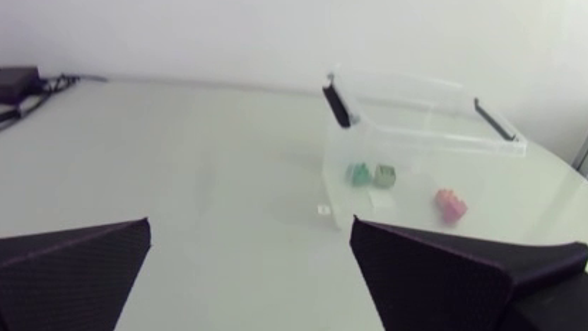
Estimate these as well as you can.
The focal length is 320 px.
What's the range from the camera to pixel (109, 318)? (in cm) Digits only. 7.0
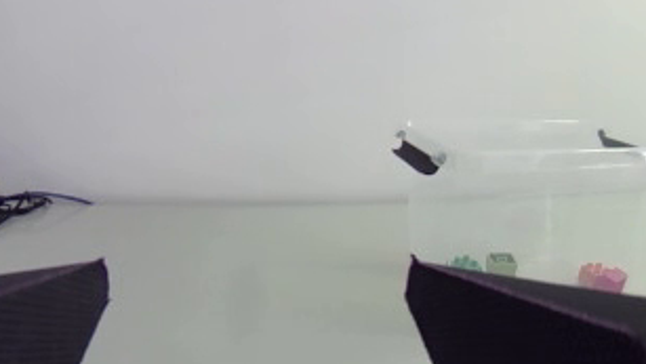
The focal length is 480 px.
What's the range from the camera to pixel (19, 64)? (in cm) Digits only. 70.3
